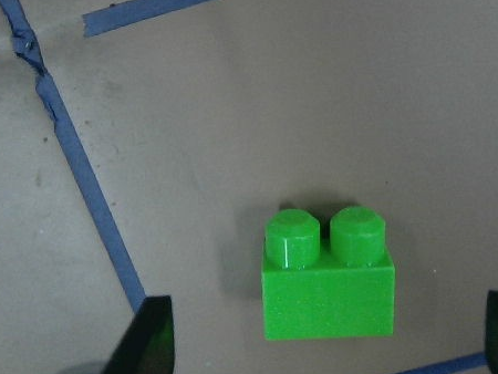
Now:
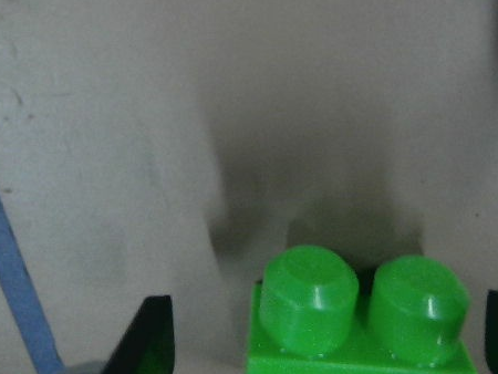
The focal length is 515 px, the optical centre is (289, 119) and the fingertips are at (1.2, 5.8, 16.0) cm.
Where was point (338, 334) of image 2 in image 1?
[312, 254]
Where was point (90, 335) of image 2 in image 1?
[167, 287]
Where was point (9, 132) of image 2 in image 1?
[112, 169]
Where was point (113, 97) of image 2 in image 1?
[168, 141]
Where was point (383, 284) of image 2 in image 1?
[335, 224]
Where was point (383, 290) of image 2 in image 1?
[336, 227]
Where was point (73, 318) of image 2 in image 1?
[156, 278]
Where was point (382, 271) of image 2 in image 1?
[334, 217]
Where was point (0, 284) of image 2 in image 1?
[112, 263]
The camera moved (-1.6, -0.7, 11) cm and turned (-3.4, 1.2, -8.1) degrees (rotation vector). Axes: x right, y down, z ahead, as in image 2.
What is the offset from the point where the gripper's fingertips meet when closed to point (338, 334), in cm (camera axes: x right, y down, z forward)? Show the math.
In image 1: (312, 254)
Lens distortion: small
Without the rotation = (312, 254) rotated by (3.4, -1.2, 8.1) degrees = (284, 223)
Parallax in y = 223 − 334 = -111 px
Pixels from centre = 223 − 119 = 104 px
Depth = (focal length × move down − pixels from centre × move ahead) / parallax = (515 × (-0.7) − 104 × 11) / (-111) = (-360.5 − 1144) / (-111) = -1504.5 / (-111) = 13.6 cm
Right of the camera = (x − centre x) × depth / focal length = (338 − 289) × 13.6 / 515 = 1.3 cm
Down from the camera = (y − centre y) × depth / focal length = (334 − 119) × 13.6 / 515 = 5.7 cm
From the fingertips = (right, down, depth) − fingertips = (1.3, 5.7, 13.6) − (1.2, 5.8, 16.0) = (0.1, -0.1, -2.4) cm
Between the fingers? yes
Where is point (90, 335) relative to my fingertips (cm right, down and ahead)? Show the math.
In image 1: (167, 287)
Lens distortion: small
Without the rotation = (167, 287) rotated by (3.4, -1.2, 8.1) degrees = (138, 235)
Parallax in y = 235 − 335 = -100 px
Pixels from centre = 235 − 119 = 116 px
Depth = (focal length × move down − pixels from centre × move ahead) / parallax = (515 × (-0.7) − 116 × 11) / (-100) = (-360.5 − 1276) / (-100) = -1636.5 / (-100) = 16.4 cm
Right of the camera = (x − centre x) × depth / focal length = (90 − 289) × 16.4 / 515 = -6.3 cm
Down from the camera = (y − centre y) × depth / focal length = (335 − 119) × 16.4 / 515 = 6.9 cm
From the fingertips = (right, down, depth) − fingertips = (-6.3, 6.9, 16.4) − (1.2, 5.8, 16.0) = (-7.5, 1.1, 0.4) cm
Between the fingers? no
